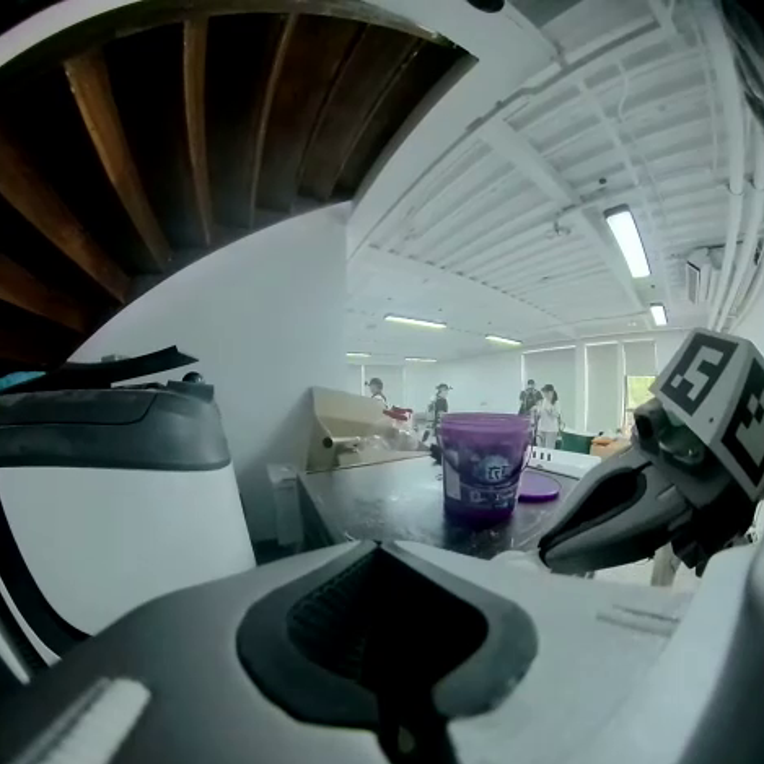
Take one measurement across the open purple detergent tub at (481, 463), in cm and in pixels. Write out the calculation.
True span ≈ 12.9 cm
Edge pixels: (442, 468), (522, 468)
Span in pixels = 522 − 442 = 80 px
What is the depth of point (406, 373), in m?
5.757
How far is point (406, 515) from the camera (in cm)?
39.5
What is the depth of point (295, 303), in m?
1.411
